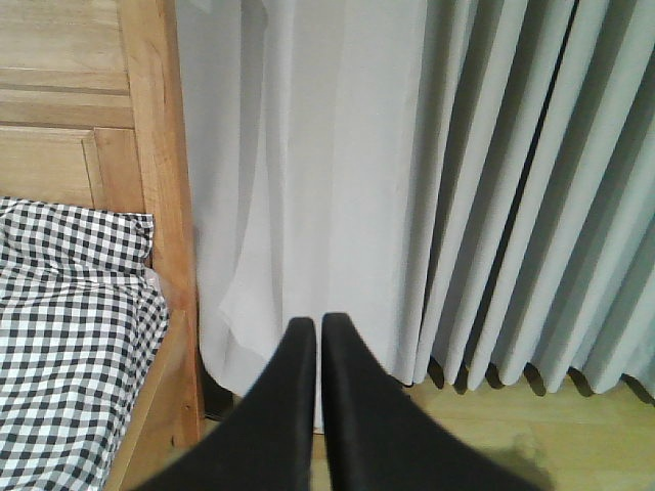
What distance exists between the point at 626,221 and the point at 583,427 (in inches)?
21.60

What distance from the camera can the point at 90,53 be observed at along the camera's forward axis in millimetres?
735

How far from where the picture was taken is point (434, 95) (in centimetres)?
95.9

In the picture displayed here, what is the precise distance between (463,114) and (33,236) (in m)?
0.793

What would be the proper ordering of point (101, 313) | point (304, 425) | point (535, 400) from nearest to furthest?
1. point (304, 425)
2. point (101, 313)
3. point (535, 400)

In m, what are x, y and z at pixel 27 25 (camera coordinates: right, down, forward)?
(-0.406, -0.281, 0.717)

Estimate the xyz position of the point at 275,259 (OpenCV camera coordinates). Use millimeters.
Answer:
(-76, 66, 959)

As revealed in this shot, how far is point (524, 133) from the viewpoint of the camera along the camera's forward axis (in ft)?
3.232

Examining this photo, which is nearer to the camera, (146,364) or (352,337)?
(352,337)

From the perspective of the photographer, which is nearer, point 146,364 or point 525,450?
point 146,364

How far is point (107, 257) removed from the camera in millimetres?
827

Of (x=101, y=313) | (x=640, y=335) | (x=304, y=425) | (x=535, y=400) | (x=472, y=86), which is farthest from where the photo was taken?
(x=535, y=400)

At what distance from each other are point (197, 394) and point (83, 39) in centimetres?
71.0

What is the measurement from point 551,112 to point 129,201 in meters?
0.779

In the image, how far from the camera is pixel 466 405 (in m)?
1.313

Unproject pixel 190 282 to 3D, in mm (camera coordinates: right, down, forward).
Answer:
(-233, 109, 946)

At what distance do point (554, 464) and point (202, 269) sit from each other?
918mm

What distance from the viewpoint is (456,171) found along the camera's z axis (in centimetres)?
104.0

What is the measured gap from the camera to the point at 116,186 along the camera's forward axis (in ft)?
2.754

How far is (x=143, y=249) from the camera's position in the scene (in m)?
0.859

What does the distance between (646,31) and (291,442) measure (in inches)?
42.32

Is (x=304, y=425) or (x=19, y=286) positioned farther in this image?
(x=19, y=286)

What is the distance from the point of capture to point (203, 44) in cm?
85.8
